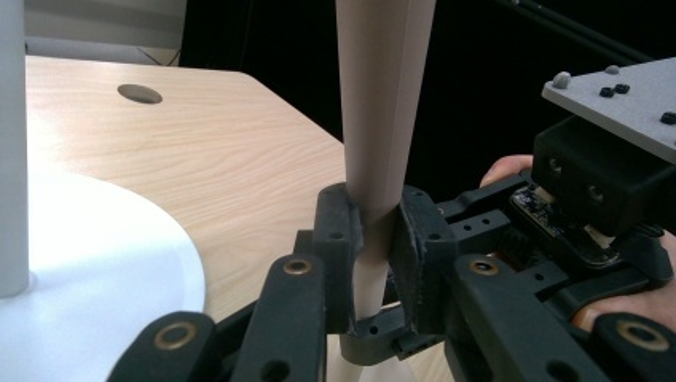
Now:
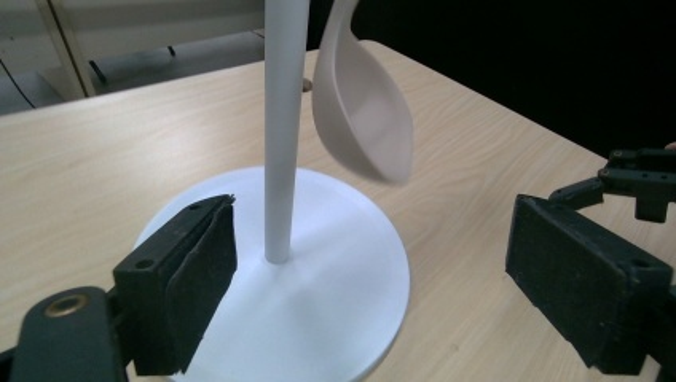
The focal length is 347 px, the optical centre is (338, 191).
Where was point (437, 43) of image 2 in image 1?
[323, 99]
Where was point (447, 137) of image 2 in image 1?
[297, 176]
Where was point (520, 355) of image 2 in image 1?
out of view
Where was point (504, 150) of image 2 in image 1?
hidden
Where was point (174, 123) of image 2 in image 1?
out of view
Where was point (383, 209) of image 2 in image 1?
[198, 240]
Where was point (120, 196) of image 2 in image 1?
out of view
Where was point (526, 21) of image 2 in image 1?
hidden
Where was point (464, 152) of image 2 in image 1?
[311, 192]
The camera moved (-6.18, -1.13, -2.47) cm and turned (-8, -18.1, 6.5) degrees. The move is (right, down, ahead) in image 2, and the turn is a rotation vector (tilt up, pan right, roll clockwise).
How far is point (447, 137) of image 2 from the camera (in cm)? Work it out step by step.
Same point in image 1: (297, 176)
Lens distortion: small
Without the rotation = (297, 176) rotated by (8, 18.1, -6.5) degrees = (404, 125)
Parallax in x = 404 - 447 = -43 px
Pixels from centre = 404 - 338 = 66 px
Depth = (focal length * move right - pixels from centre * move ahead) / parallax = (347 * (-6.18) - 66 * (-2.47)) / (-43) = (-2144.46 - (-163.02)) / (-43) = -1981.44 / (-43) = 46.1 cm
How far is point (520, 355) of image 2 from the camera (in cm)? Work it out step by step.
Same point in image 1: out of view, so can't triangulate
Estimated depth: about 25.0 cm
